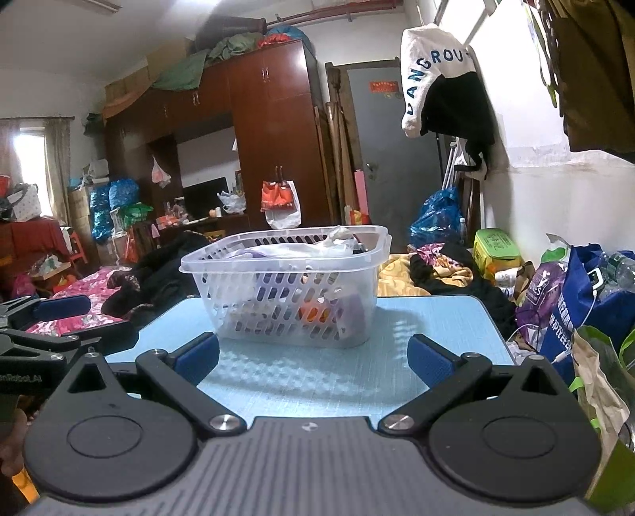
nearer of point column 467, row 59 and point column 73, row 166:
point column 467, row 59
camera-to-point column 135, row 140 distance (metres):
2.78
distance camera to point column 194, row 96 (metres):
2.50
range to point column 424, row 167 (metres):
2.59
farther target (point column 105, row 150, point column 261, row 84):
point column 105, row 150
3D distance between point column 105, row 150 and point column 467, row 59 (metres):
3.98
